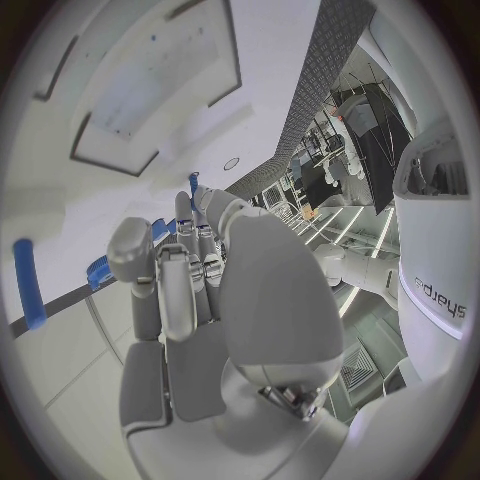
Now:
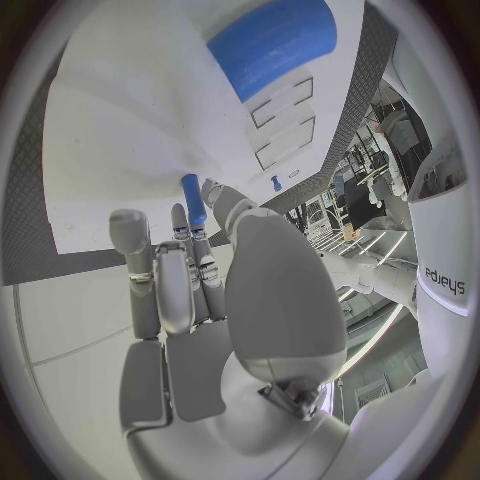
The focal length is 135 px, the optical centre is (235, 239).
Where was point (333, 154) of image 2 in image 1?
[287, 141]
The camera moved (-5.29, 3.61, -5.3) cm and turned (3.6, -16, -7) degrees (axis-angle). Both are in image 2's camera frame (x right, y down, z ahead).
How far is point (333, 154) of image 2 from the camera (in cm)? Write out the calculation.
In image 1: (287, 141)
Lens distortion: too large to triangulate
Depth by eye ≈ 23.4 cm
